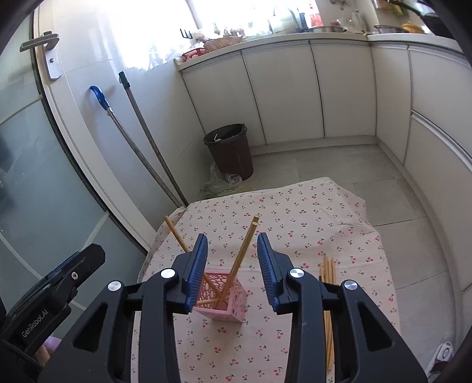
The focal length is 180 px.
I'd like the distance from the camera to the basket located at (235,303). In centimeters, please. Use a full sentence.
Looking through the camera, the basket located at (235,303) is about 25.6cm away.
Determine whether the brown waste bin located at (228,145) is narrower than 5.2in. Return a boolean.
False
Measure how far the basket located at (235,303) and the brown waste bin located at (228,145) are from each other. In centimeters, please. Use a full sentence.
The distance of the basket located at (235,303) from the brown waste bin located at (228,145) is about 79.3cm.
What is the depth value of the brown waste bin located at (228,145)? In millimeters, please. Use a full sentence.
The brown waste bin located at (228,145) appears at a camera distance of 922mm.
